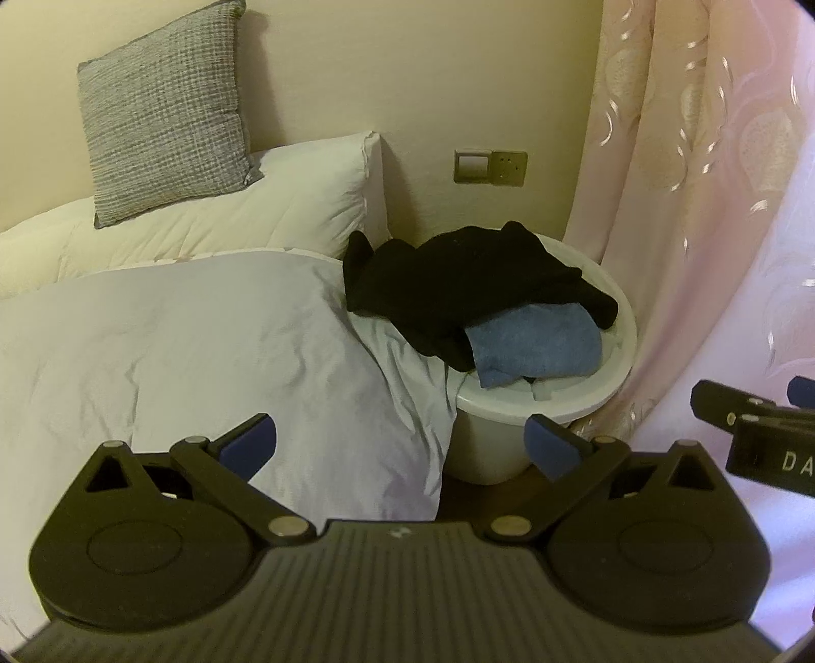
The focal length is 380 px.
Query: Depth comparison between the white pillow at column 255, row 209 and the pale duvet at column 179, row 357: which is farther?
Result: the white pillow
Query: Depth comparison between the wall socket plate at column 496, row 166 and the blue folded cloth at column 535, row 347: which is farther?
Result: the wall socket plate
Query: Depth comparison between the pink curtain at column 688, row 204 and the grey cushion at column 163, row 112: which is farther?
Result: the grey cushion
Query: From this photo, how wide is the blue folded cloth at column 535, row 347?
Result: 11.3 centimeters
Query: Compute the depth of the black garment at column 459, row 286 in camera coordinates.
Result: 57.5 centimeters
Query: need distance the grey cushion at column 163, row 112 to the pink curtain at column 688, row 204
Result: 84.6 centimeters
